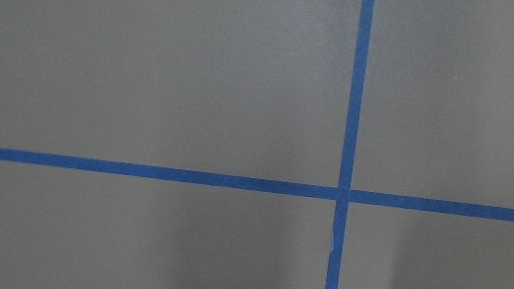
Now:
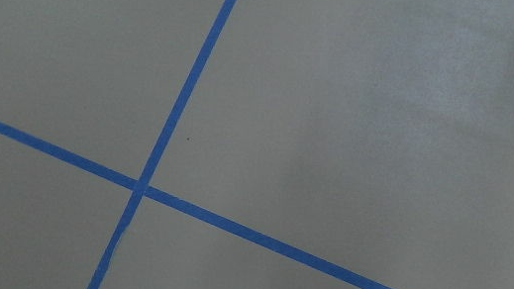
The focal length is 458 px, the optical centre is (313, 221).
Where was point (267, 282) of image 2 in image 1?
[20, 194]
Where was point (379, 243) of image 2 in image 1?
[119, 124]
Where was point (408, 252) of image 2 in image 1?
[149, 125]
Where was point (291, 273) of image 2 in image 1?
[41, 178]
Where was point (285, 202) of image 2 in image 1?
[17, 110]
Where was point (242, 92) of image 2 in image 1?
out of view
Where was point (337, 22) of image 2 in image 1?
out of view
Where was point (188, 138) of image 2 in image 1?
out of view
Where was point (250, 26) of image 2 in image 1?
out of view
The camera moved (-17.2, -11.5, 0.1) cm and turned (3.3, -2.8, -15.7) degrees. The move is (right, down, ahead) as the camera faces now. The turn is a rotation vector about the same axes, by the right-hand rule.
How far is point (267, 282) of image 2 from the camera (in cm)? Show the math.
Match in image 1: (20, 194)
Lens distortion: small
With the camera's turn undone = (20, 194) rotated by (-3.3, 2.8, 15.7) degrees = (66, 148)
Shift in x = 66 - 267 = -201 px
Pixels from centre = 66 - 313 = -247 px
Depth = (focal length × move right - pixels from centre × move ahead) / shift = (458 × (-17.2) - (-247) × 0.1) / (-201) = (-7877.6 - (-24.7)) / (-201) = -7852.9 / (-201) = 39.1 cm
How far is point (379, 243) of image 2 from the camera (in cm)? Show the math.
Match in image 1: (119, 124)
Lens distortion: small
With the camera's turn undone = (119, 124) rotated by (-3.3, 2.8, 15.7) degrees = (176, 108)
Shift in x = 176 - 379 = -203 px
Pixels from centre = 176 - 313 = -137 px
Depth = (focal length × move right - pixels from centre × move ahead) / shift = (458 × (-17.2) - (-137) × 0.1) / (-203) = (-7877.6 - (-13.7)) / (-203) = -7863.9 / (-203) = 38.7 cm
